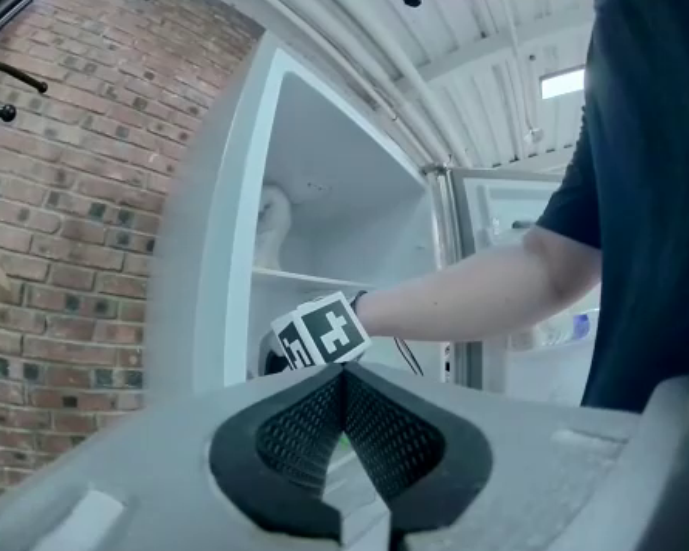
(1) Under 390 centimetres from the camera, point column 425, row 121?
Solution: Yes
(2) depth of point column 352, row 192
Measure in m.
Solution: 0.514 metres.
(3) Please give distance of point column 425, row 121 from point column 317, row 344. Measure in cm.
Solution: It comes to 198.6 centimetres.
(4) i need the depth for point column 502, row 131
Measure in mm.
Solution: 1947 millimetres from the camera.
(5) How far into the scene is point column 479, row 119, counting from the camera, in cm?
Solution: The depth is 182.4 centimetres.
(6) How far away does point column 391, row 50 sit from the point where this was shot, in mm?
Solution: The depth is 930 millimetres.
